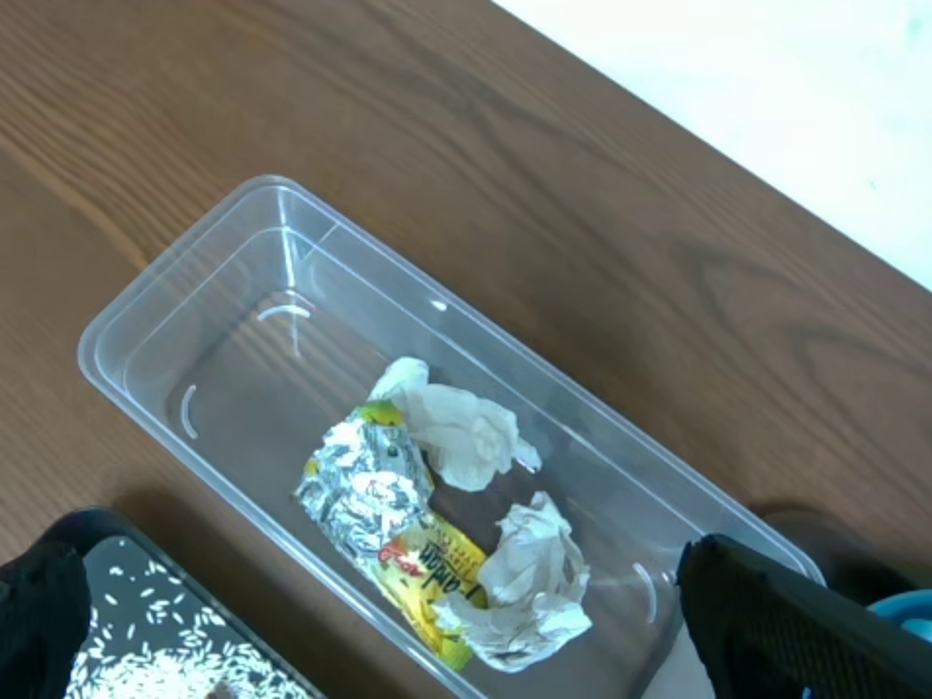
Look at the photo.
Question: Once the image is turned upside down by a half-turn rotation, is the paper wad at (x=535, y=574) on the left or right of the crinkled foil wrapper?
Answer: Left.

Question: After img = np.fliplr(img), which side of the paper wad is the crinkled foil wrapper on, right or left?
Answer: Right.

